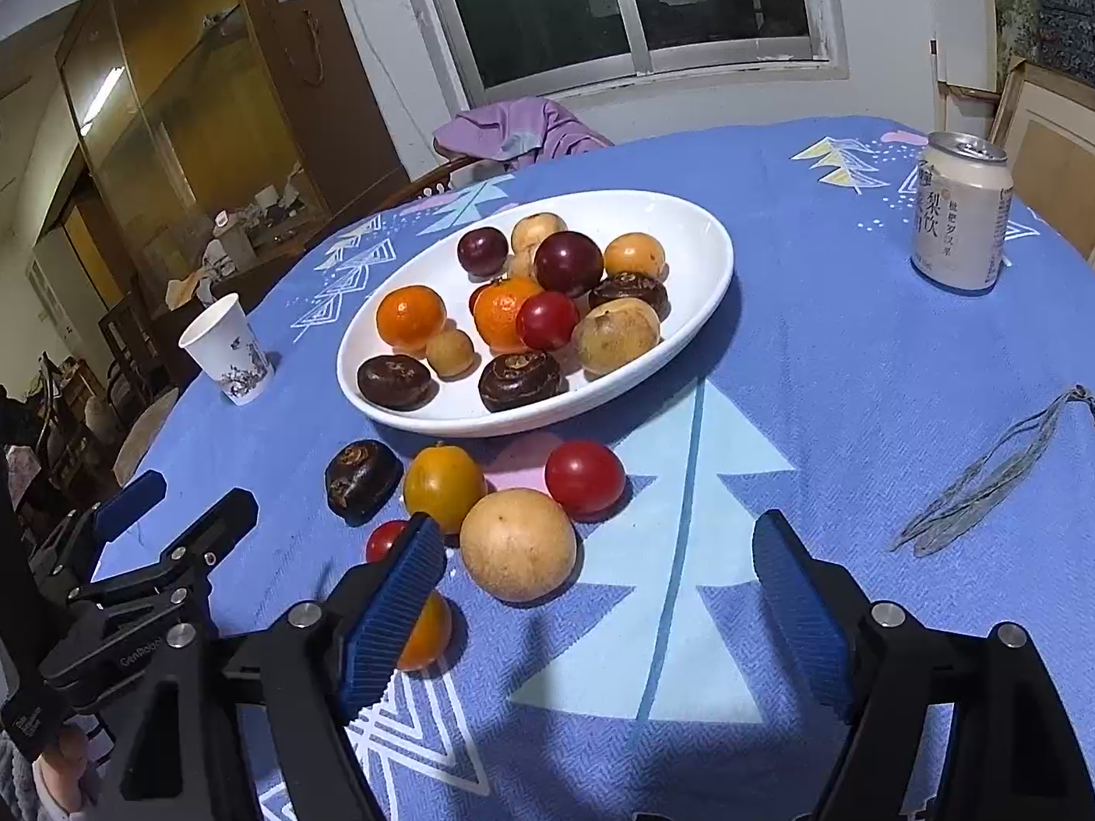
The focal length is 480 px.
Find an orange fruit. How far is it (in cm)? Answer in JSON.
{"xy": [408, 315], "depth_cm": 28.1}
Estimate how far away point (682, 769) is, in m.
0.114
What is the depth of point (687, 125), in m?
1.196
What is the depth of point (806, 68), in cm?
102.7
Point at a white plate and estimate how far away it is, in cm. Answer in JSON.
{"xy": [694, 237], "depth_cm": 30.0}
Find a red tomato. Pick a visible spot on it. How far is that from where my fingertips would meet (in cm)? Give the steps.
Where the fingertips would meet: at (603, 523), depth ~ 12.9 cm
Red tomato: at (586, 477), depth ~ 18.2 cm
Ahead = object depth - fingertip depth = 18.2 - 12.9 = 5.3 cm
Right of the fingertips ~ -0.6 cm
Down from the fingertips ~ -0.3 cm
Distance = sqrt(ahead**2 + right**2 + down**2) = sqrt(5.3**2 + (-0.6)**2 + (-0.3)**2) = 5.3 cm
